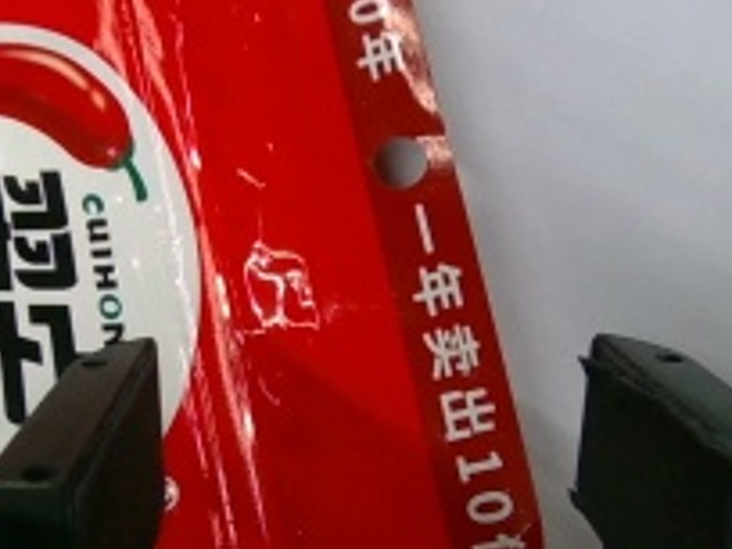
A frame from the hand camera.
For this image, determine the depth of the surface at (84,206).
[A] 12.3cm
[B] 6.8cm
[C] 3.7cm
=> A
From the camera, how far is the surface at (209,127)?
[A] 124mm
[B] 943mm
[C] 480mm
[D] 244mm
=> A
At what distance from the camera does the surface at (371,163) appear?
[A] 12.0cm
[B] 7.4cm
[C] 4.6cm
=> A
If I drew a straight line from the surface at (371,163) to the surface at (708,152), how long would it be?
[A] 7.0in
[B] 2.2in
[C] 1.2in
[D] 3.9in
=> B
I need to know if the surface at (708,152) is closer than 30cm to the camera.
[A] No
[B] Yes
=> B
